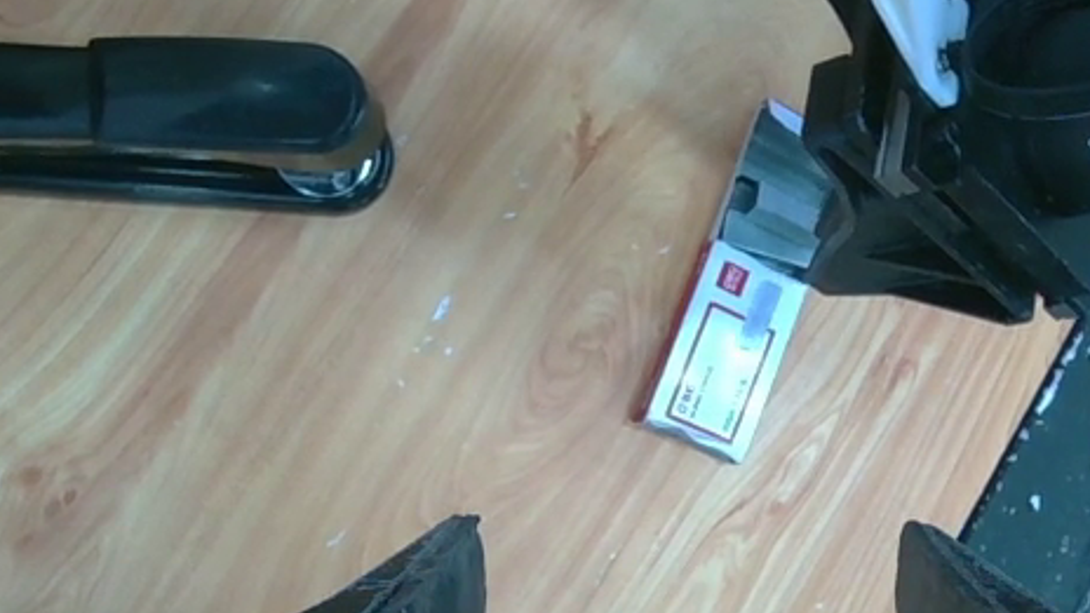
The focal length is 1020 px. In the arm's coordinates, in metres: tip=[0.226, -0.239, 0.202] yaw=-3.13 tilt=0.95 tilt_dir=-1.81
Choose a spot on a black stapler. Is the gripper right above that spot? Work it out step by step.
Black stapler: at (212, 120)
Going straight down, the gripper lands at: (492, 480)
Error right in the picture ≈ -0.079 m
Error up in the picture ≈ 0.089 m
Picture right, in the arm's axes = (cos(yaw), sin(yaw)) = (cos(-3.13), sin(-3.13)) = (-1.000, -0.012)
Picture up, in the arm's axes = (-sin(yaw), cos(yaw)) = (0.012, -1.000)
Move = error right × picture right + error up × picture up = -0.079 × (-1.000, -0.012) + 0.089 × (0.012, -1.000) = (0.080, -0.088) m
Goal = tip + move = (0.226, -0.239) + (0.080, -0.088) = (0.306, -0.327) m
Distance to move = √(0.080² + (-0.088)²) = 0.119 m
Lined up (within 0.02 m)? 0.119 ≥ 0.02, so no
